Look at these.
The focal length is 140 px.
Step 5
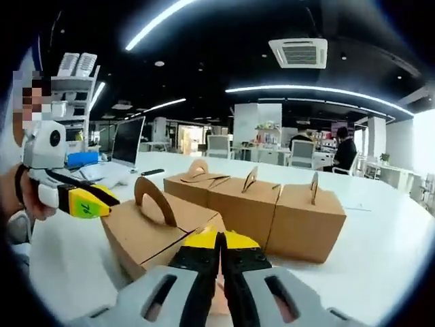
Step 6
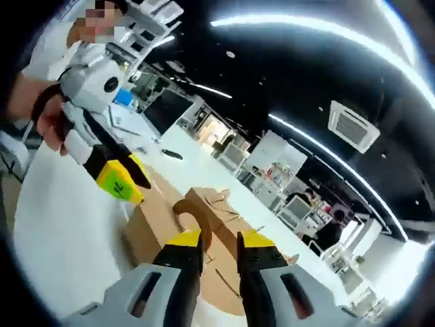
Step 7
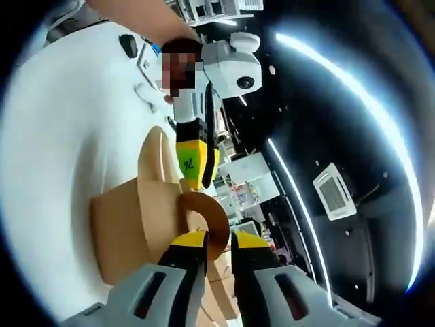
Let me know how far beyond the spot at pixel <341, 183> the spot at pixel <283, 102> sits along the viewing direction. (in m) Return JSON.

{"result_m": 1.22}

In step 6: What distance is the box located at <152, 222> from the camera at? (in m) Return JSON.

{"result_m": 0.14}

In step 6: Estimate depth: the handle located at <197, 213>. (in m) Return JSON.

{"result_m": 0.15}

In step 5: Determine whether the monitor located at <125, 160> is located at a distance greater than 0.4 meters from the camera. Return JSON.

{"result": true}

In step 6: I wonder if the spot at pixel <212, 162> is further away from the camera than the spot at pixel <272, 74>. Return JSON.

{"result": false}

